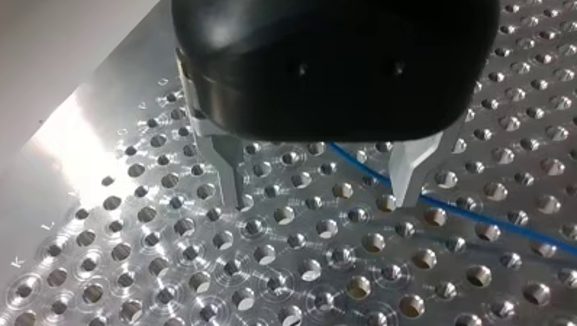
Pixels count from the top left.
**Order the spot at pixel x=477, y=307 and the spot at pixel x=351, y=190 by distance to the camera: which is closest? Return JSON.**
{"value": "spot at pixel x=477, y=307"}

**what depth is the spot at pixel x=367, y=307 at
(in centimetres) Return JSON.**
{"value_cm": 16.4}

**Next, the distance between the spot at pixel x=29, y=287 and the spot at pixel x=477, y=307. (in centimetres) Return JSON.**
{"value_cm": 18.2}

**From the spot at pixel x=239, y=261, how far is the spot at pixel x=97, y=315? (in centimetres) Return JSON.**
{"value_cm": 6.0}

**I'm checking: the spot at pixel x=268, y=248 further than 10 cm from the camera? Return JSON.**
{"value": true}

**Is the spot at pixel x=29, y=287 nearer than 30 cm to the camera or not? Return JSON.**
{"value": true}

